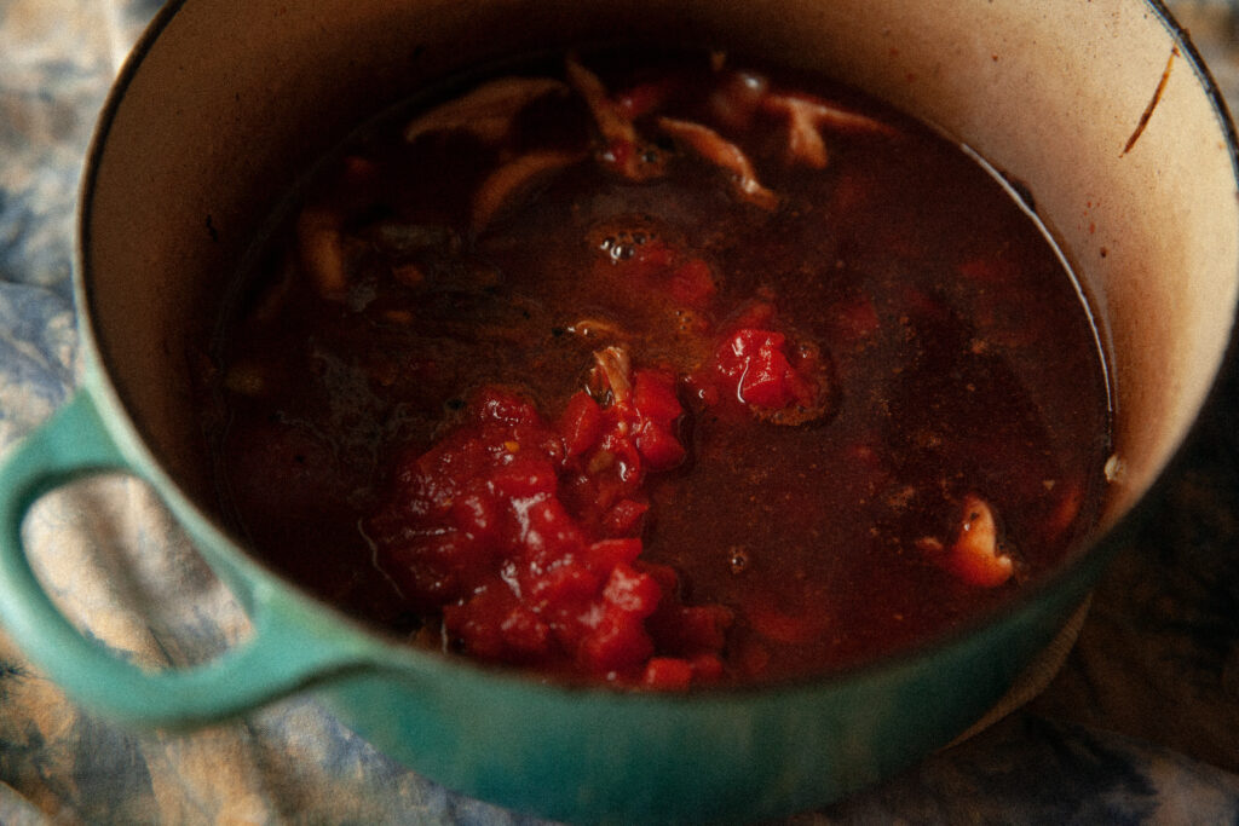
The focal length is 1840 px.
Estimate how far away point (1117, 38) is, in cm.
47.9
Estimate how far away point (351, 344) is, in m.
0.471
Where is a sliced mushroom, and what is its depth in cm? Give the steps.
Location: (484, 109)
Opposite edges: (404, 136), (564, 84)
Apparent span = √((564 − 404)² + (136 − 84)²) = 168 px
True span ≈ 4.8 cm
Depth = focal length × true span / apparent span = 1840 × 4.8 / 168 = 52.6 cm
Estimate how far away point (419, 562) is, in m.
0.428
